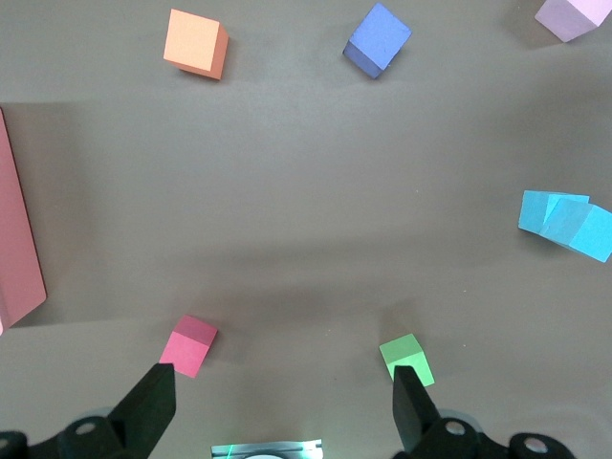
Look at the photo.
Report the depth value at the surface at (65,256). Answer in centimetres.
57.2 cm.
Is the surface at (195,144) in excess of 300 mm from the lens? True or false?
True.
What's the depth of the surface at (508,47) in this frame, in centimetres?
52.7 cm.
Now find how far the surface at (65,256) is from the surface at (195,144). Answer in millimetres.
272 mm.
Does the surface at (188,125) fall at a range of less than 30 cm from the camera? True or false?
False.
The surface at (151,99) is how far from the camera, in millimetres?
526 mm.
